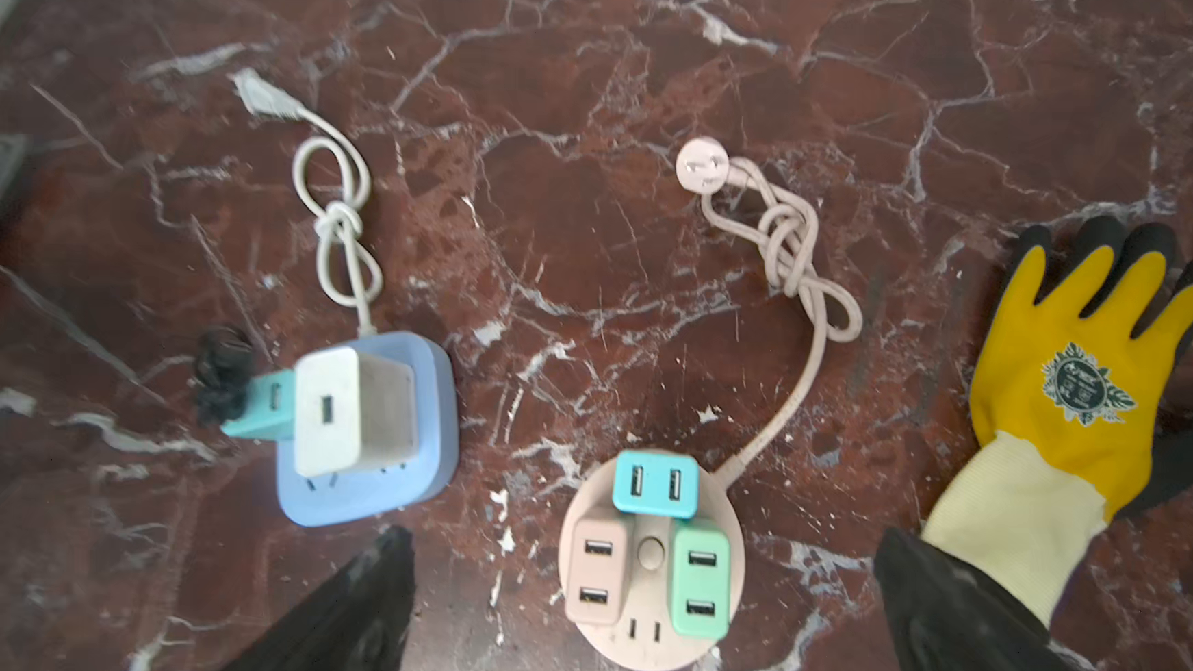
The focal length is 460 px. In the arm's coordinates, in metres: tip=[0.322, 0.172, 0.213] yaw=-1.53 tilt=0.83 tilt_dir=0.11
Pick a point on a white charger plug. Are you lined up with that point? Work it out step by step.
White charger plug: at (333, 412)
Going straight down, the gripper lands at: (664, 506)
Error right in the picture ≈ -0.162 m
Error up in the picture ≈ 0.038 m
Picture right, in the arm's axes = (cos(yaw), sin(yaw)) = (cos(-1.53), sin(-1.53)) = (0.041, -0.999)
Picture up, in the arm's axes = (-sin(yaw), cos(yaw)) = (0.999, 0.041)
Move = error right × picture right + error up × picture up = -0.162 × (0.041, -0.999) + 0.038 × (0.999, 0.041) = (0.031, 0.163) m
New position = tip + move = (0.322, 0.172) + (0.031, 0.163) = (0.353, 0.335) m
Distance to move = √(0.031² + 0.163²) = 0.166 m
Lined up (within 0.02 m)? 0.166 ≥ 0.02, so no
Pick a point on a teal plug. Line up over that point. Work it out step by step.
Teal plug: at (653, 482)
Going straight down, the gripper lands at: (664, 506)
Error right in the picture ≈ -0.005 m
Error up in the picture ≈ 0.009 m
Picture right, in the arm's axes = (cos(yaw), sin(yaw)) = (cos(-1.53), sin(-1.53)) = (0.041, -0.999)
Picture up, in the arm's axes = (-sin(yaw), cos(yaw)) = (0.999, 0.041)
Move = error right × picture right + error up × picture up = -0.005 × (0.041, -0.999) + 0.009 × (0.999, 0.041) = (0.009, 0.005) m
New position = tip + move = (0.322, 0.172) + (0.009, 0.005) = (0.331, 0.177) m
Distance to move = √(0.009² + 0.005²) = 0.010 m
Lined up already (within 0.02 m)? 0.010 < 0.02, so yes
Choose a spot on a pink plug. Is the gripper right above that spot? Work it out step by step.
Pink plug: at (595, 572)
Going straight down, the gripper lands at: (664, 506)
Error right in the picture ≈ -0.031 m
Error up in the picture ≈ -0.027 m
Picture right, in the arm's axes = (cos(yaw), sin(yaw)) = (cos(-1.53), sin(-1.53)) = (0.041, -0.999)
Picture up, in the arm's axes = (-sin(yaw), cos(yaw)) = (0.999, 0.041)
Move = error right × picture right + error up × picture up = -0.031 × (0.041, -0.999) + (-0.027) × (0.999, 0.041) = (-0.028, 0.030) m
New position = tip + move = (0.322, 0.172) + (-0.028, 0.030) = (0.294, 0.202) m
Distance to move = √((-0.028)² + 0.030²) = 0.041 m
Lined up (within 0.02 m)? 0.041 ≥ 0.02, so no
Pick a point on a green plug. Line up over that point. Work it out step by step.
Green plug: at (701, 581)
Going straight down, the gripper lands at: (664, 506)
Error right in the picture ≈ 0.016 m
Error up in the picture ≈ -0.030 m
Picture right, in the arm's axes = (cos(yaw), sin(yaw)) = (cos(-1.53), sin(-1.53)) = (0.041, -0.999)
Picture up, in the arm's axes = (-sin(yaw), cos(yaw)) = (0.999, 0.041)
Move = error right × picture right + error up × picture up = 0.016 × (0.041, -0.999) + (-0.030) × (0.999, 0.041) = (-0.029, -0.017) m
New position = tip + move = (0.322, 0.172) + (-0.029, -0.017) = (0.293, 0.155) m
Distance to move = √((-0.029)² + (-0.017)²) = 0.034 m
Lined up already (within 0.02 m)? 0.034 ≥ 0.02, so no
